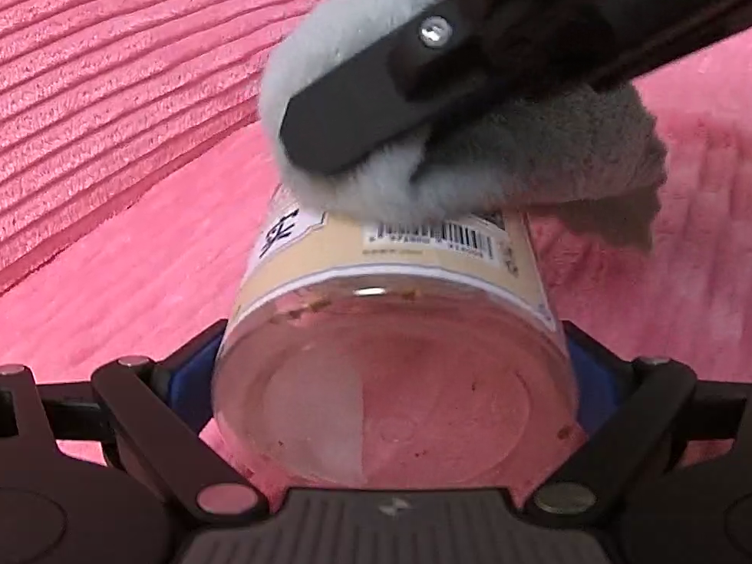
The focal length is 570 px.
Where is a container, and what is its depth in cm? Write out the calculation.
Pixel: (393, 350)
Endpoints: (224, 334), (572, 369)
Apparent size = sqrt((572 - 224)^2 + (369 - 334)^2) = 350 px
Physical size: about 7.0 cm
Distance from the camera = focal length * physical size / apparent size = 570 * 7.0 / 350 = 11.4 cm
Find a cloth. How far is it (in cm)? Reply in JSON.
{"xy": [474, 150], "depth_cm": 12.7}
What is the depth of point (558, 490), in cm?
6.2
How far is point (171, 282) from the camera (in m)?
0.280
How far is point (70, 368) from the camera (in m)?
0.231
